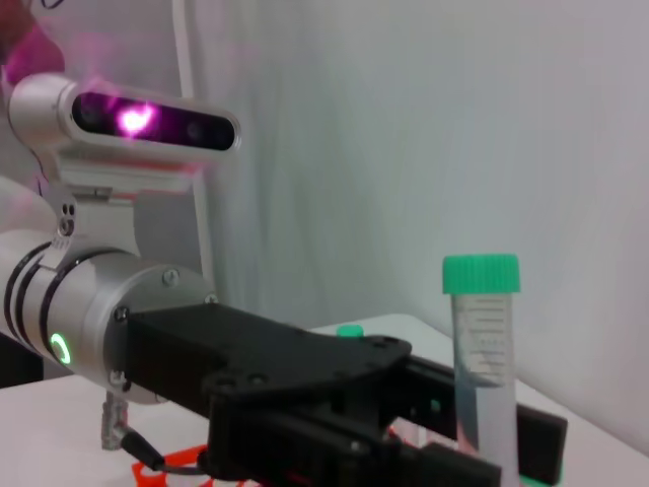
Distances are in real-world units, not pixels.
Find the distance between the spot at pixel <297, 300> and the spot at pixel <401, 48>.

52 centimeters

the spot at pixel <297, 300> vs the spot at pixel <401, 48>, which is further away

the spot at pixel <297, 300>

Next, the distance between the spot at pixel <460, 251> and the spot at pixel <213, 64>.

91 centimeters

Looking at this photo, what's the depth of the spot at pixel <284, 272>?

114 centimeters

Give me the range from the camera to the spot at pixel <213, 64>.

137 centimeters

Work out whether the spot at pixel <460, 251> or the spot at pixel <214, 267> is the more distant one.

the spot at pixel <214, 267>

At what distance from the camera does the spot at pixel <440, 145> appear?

68 centimeters

